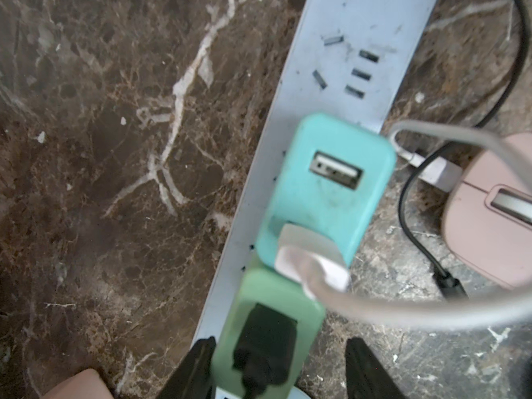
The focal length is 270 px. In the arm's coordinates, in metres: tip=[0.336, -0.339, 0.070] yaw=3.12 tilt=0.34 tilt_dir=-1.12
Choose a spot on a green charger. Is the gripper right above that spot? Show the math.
Green charger: at (307, 328)
Where the gripper would land: (279, 351)
Offset right in the picture ≈ 0.011 m
Offset up in the picture ≈ 0.021 m
Picture right, in the arm's axes = (cos(yaw), sin(yaw)) = (cos(3.12), sin(3.12)) = (-1.000, 0.022)
Picture up, in the arm's axes = (-sin(yaw), cos(yaw)) = (-0.022, -1.000)
Move = offset right × picture right + offset up × picture up = 0.011 × (-1.000, 0.022) + 0.021 × (-0.022, -1.000) = (-0.011, -0.021) m
Goal = tip + move = (0.336, -0.339) + (-0.011, -0.021) = (0.325, -0.360) m
Distance to move = √((-0.011)² + (-0.021)²) = 0.024 m
Lined up (within 0.02 m)? 0.024 ≥ 0.02, so no
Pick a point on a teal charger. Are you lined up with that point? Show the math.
Teal charger: at (327, 193)
Where the gripper would land: (279, 351)
Offset right in the picture ≈ 0.016 m
Offset up in the picture ≈ 0.055 m
Picture right, in the arm's axes = (cos(yaw), sin(yaw)) = (cos(3.12), sin(3.12)) = (-1.000, 0.022)
Picture up, in the arm's axes = (-sin(yaw), cos(yaw)) = (-0.022, -1.000)
Move = offset right × picture right + offset up × picture up = 0.016 × (-1.000, 0.022) + 0.055 × (-0.022, -1.000) = (-0.017, -0.055) m
Goal = tip + move = (0.336, -0.339) + (-0.017, -0.055) = (0.319, -0.394) m
Distance to move = √((-0.017)² + (-0.055)²) = 0.058 m
Lined up (within 0.02 m)? 0.058 ≥ 0.02, so no
